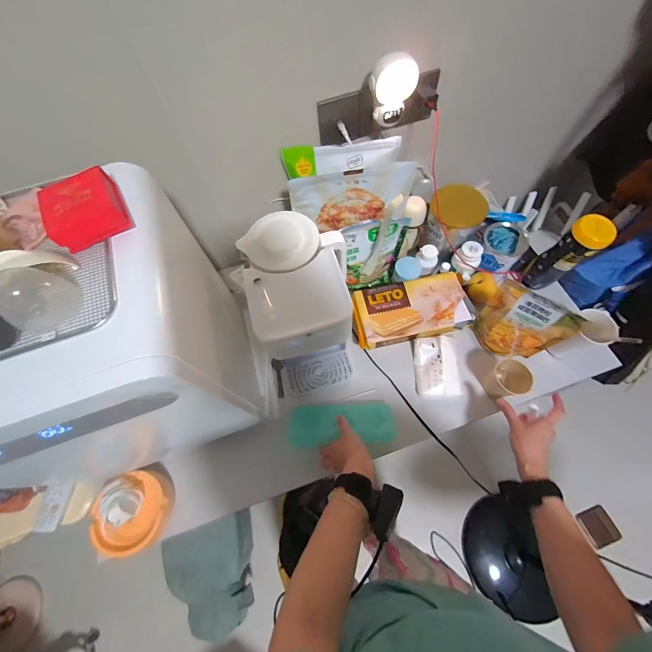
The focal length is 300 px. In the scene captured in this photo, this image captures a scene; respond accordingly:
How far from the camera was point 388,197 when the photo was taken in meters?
0.640

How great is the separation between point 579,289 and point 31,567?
210.0 cm

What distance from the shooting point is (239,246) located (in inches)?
20.17

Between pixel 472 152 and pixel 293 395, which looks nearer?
pixel 293 395

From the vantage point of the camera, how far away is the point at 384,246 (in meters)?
0.691

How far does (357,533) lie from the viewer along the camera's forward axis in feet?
1.341

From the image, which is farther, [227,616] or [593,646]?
[227,616]

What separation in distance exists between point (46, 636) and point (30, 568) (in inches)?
9.11

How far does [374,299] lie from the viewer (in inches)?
28.18

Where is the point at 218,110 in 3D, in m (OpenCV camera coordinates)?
(-0.237, -0.477, 0.664)

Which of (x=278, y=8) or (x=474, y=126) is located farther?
(x=474, y=126)

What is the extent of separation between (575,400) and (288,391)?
1.123m

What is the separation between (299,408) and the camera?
2.043 ft

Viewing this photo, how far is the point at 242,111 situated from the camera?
2.230 ft

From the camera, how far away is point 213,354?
1.451 feet

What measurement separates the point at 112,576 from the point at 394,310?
56.20 inches

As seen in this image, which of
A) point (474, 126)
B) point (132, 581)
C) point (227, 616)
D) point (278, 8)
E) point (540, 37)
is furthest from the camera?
point (132, 581)

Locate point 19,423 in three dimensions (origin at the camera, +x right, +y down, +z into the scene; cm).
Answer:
(-28.1, 8.9, 27.6)

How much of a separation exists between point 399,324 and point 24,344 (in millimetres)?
609

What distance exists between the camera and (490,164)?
3.476ft

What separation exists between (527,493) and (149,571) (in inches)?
57.86

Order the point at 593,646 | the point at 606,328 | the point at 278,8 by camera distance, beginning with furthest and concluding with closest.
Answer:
the point at 278,8 > the point at 606,328 > the point at 593,646

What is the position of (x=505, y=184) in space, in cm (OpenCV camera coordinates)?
(63.3, -50.0, 106.1)
